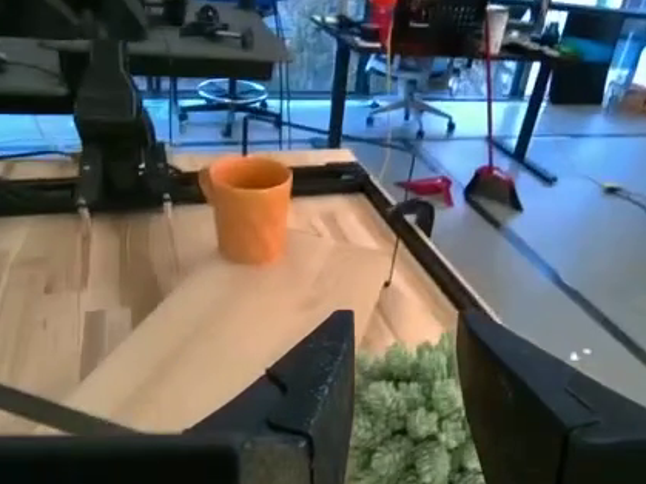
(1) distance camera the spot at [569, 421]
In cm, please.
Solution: approximately 5.9cm
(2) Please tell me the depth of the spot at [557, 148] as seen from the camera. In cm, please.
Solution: approximately 358.4cm
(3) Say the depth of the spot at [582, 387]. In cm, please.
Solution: approximately 6.7cm
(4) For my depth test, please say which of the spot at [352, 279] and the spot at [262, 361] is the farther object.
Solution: the spot at [352, 279]
